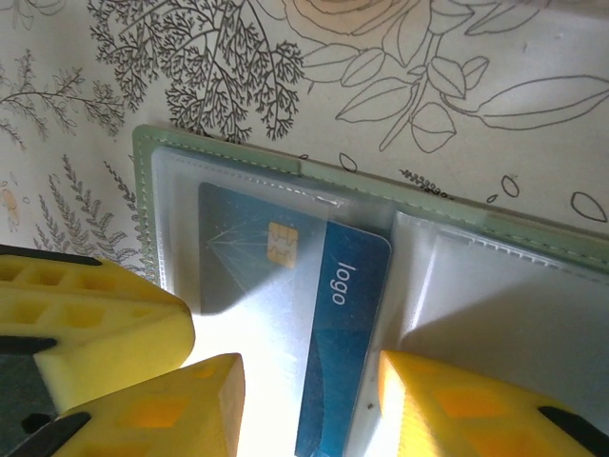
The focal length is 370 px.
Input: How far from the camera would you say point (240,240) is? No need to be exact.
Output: ~4 in
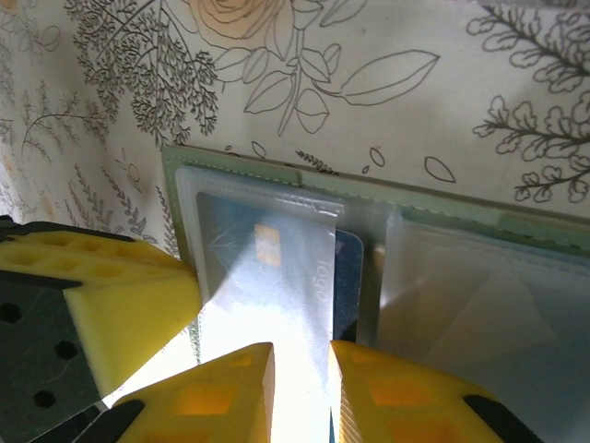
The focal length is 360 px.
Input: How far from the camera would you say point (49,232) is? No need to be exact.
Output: ~5 in
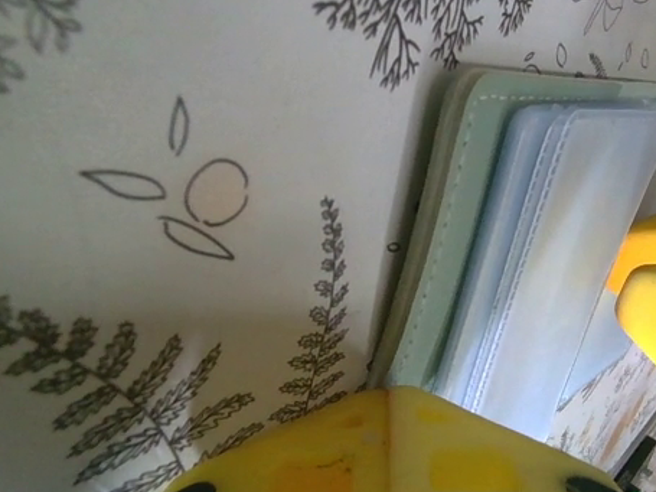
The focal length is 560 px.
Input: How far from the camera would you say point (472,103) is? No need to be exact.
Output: ~3 in
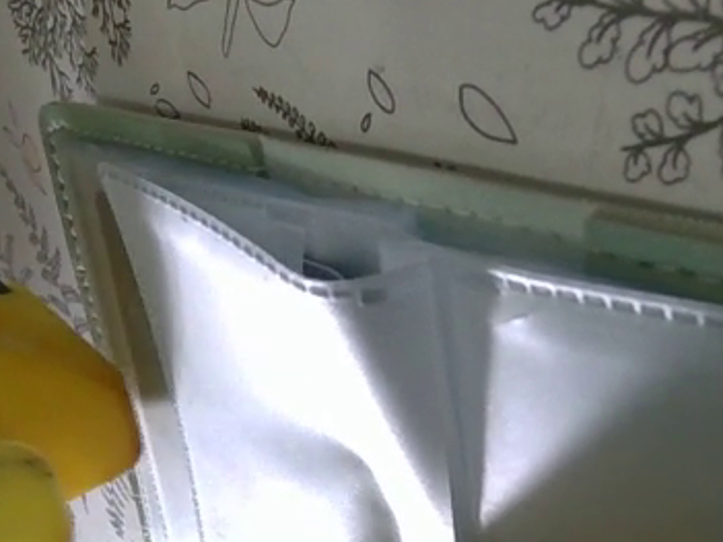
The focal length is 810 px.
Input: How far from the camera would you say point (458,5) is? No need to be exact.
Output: ~3 in
